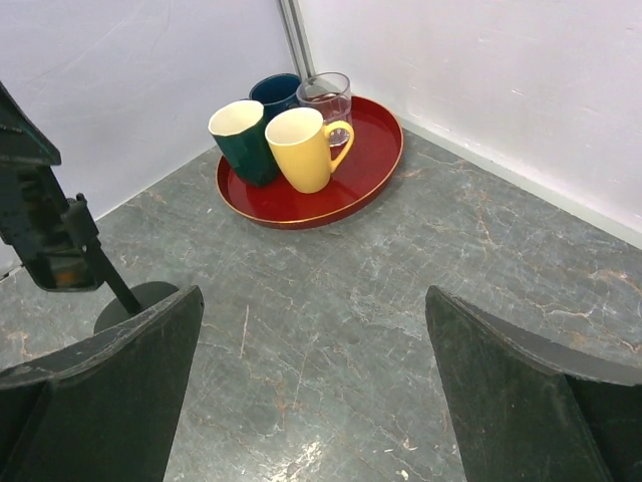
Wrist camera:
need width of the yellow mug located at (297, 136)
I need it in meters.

0.114m wide.

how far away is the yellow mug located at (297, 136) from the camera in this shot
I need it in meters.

0.523m, roughly.

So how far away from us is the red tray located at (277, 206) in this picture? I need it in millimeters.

Somewhere near 586mm.

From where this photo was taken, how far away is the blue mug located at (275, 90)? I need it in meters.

Roughly 0.657m.

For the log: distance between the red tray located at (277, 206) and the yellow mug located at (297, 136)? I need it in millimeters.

Roughly 113mm.

